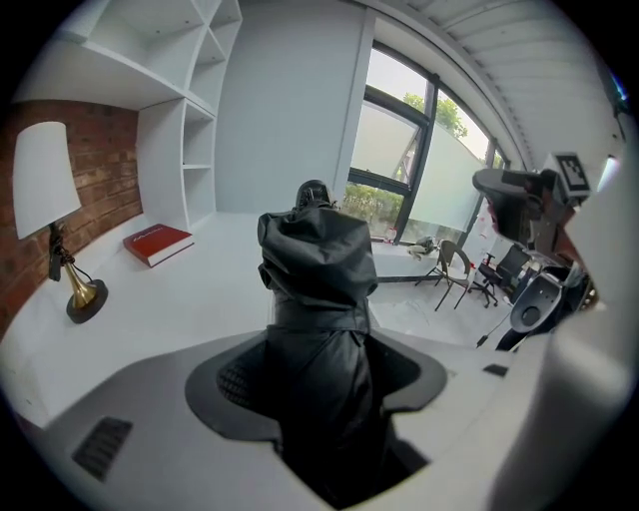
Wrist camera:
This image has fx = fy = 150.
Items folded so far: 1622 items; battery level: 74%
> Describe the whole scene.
A wide-angle view shows a bright room with a white counter, white shelves and a brick wall on the left. A lamp and a book sit on the counter, and a bundle of dark material is in the middle of the view. On the right are large windows, some chairs and some equipment.
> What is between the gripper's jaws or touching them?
Black, shiny, folded material
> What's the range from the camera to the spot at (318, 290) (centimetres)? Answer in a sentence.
The range from the camera to the spot at (318, 290) is 9.0cm.
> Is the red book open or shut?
Shut
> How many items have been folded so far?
1622 items
